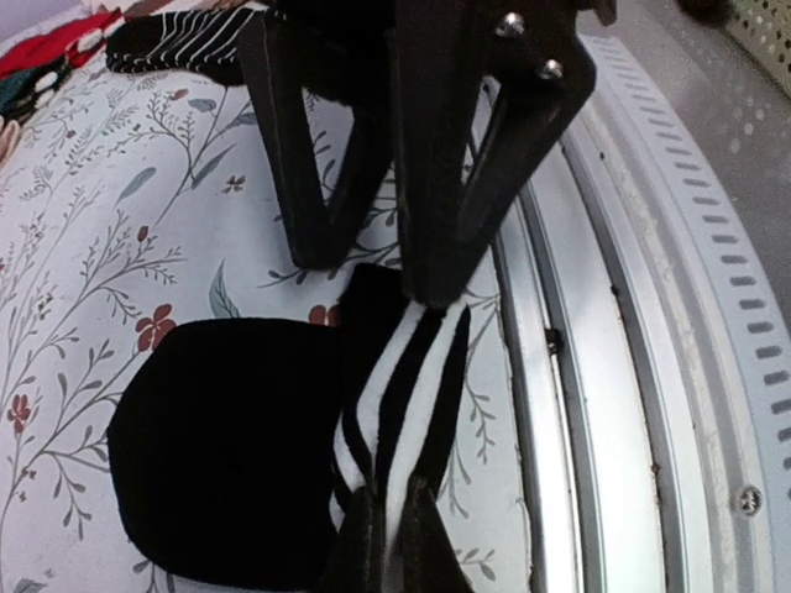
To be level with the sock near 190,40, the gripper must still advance eight inches.
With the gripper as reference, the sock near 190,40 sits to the left.
